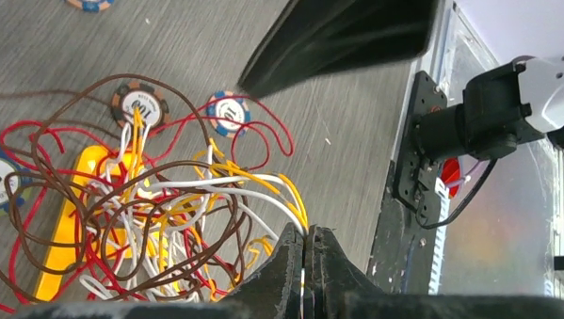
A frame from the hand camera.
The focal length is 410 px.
(1) Let me know the depth of pixel (358, 11).
Solution: Looks like 0.150 metres.
(2) How far away does pixel (327, 158) sit from the point where this was shot?
Solution: The camera is 0.409 metres from pixel (327, 158).
(3) From this vantage point, how far off is pixel (19, 283)?
Solution: About 0.234 metres.
(4) How far away does pixel (507, 210) sit from the point where this was shot?
Solution: It's about 0.653 metres away.
(5) How much distance separates the camera from pixel (221, 312)?
Solution: It's 0.033 metres away.
(6) At what distance from the camera does pixel (38, 208) appear?
Solution: It's roughly 0.248 metres from the lens.
(7) What is the distance between the camera and pixel (356, 41)?
Solution: About 0.162 metres from the camera.
